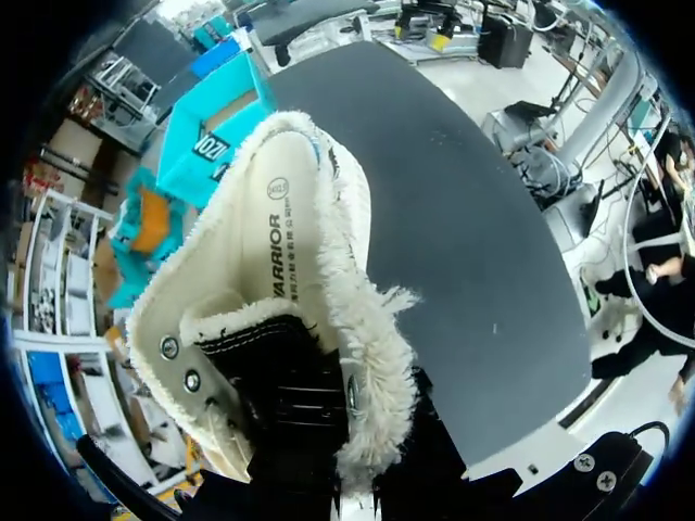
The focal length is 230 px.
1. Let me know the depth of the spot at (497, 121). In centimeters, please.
80.5 centimeters
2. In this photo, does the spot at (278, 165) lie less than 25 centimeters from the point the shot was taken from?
yes
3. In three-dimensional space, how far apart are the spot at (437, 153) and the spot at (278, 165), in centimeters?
37.9 centimeters
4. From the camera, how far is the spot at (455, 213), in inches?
14.1 inches
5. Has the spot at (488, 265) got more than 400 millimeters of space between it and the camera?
no
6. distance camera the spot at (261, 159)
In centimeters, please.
10.4 centimeters
